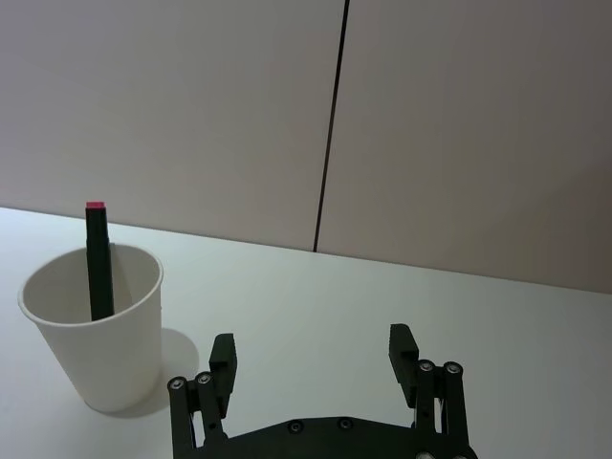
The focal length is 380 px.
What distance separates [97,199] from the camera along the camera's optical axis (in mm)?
507

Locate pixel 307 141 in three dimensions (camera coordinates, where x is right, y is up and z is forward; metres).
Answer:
(0.004, 0.100, 0.423)

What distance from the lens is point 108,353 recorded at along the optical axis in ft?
0.825

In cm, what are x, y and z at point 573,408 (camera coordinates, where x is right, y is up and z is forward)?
(25.2, -16.7, 34.8)

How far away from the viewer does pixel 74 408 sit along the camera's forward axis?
0.302 m

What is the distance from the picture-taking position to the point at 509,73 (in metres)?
0.356

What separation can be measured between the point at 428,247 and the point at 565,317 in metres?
0.177

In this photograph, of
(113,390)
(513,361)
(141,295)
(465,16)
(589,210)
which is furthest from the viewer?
(589,210)

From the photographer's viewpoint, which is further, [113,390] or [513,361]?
[513,361]

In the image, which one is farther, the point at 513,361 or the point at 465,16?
the point at 513,361

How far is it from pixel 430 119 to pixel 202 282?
1.021ft

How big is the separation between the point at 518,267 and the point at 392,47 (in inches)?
12.39

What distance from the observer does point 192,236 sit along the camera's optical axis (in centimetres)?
51.5

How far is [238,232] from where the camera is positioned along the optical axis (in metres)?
0.507

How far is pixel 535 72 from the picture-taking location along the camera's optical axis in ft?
1.154

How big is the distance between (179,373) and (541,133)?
1.393ft

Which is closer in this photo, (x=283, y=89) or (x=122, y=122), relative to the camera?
(x=283, y=89)

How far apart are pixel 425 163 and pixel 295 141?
5.79 inches

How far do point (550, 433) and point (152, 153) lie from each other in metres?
0.501

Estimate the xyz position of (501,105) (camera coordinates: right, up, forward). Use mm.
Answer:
(197, 124, 373)

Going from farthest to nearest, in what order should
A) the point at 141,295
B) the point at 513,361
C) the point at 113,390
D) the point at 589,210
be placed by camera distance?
the point at 589,210
the point at 513,361
the point at 141,295
the point at 113,390

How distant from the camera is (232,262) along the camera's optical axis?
0.477 metres

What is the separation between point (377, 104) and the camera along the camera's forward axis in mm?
390
